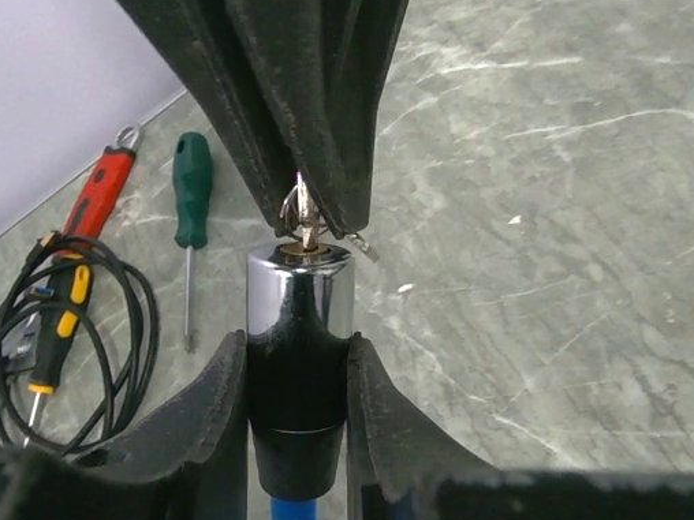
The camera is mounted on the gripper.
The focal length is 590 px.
Input: checking depth order, the spot at (187, 422) or the spot at (653, 380) nearer the camera? Use a full sentence.
Output: Comparing the spot at (187, 422) with the spot at (653, 380), the nearer to the camera is the spot at (187, 422).
Input: I'd like to know the distance between the spot at (221, 354) and the spot at (653, 380). Use a full sentence.
Output: The real-world distance between the spot at (221, 354) and the spot at (653, 380) is approximately 0.201 meters.
Input: Guess how far the spot at (649, 449) is from the lens. Use a full sentence.
Output: In camera coordinates, the spot at (649, 449) has a depth of 0.240 meters.
Input: Figure out whether the spot at (221, 354) or the spot at (15, 73) is nearer the camera. Use a full sentence.
Output: In this photo, of the spot at (15, 73) and the spot at (221, 354), the one closer to the camera is the spot at (221, 354).
Input: How much distance lies between the spot at (422, 130) and the spot at (15, 73), point to point? Reply in plain English.
Output: Straight-line distance, the spot at (422, 130) to the spot at (15, 73): 0.357 meters.
Input: Which of the spot at (570, 326) or the spot at (422, 130) is the shorter distance from the camera? Use a full sentence.
Output: In the comparison between the spot at (570, 326) and the spot at (422, 130), the closer to the camera is the spot at (570, 326).
Input: What's the straight distance from the spot at (187, 422) over to the spot at (649, 449)? Use a full sentence.
Output: Between the spot at (187, 422) and the spot at (649, 449), the distance is 0.218 meters.
